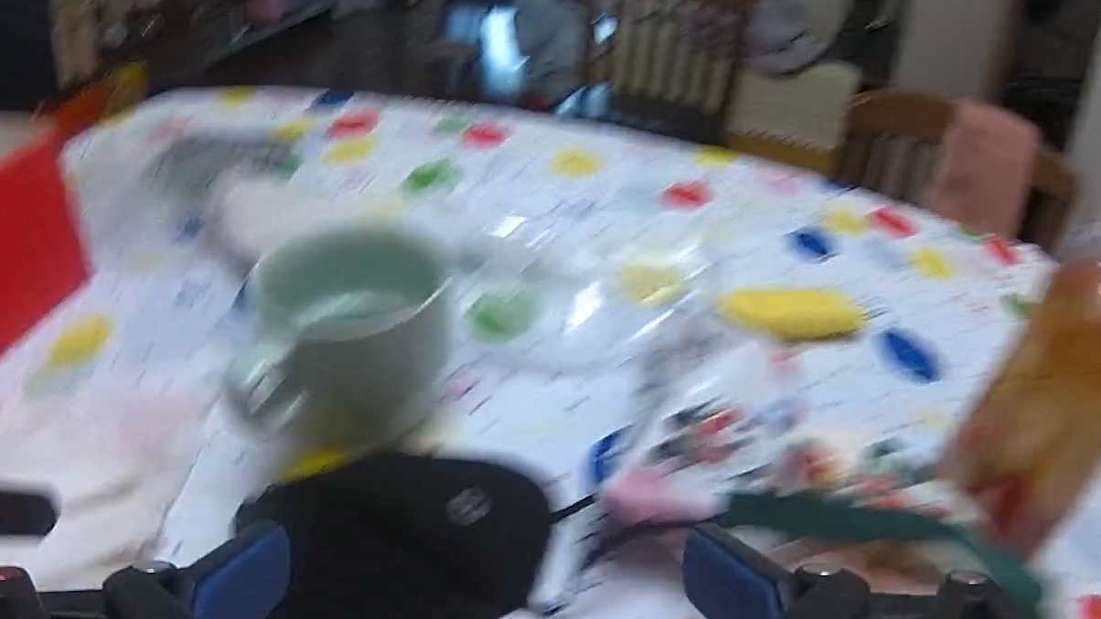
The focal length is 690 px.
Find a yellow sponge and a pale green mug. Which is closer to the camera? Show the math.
Yellow sponge: at (796, 315), depth ≈ 37.3 cm
Pale green mug: at (375, 299), depth ≈ 32.2 cm
Comparison: 32.2 < 37.3
Closer: pale green mug
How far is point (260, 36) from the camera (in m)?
3.19
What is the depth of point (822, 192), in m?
0.55
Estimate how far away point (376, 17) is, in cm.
399.5
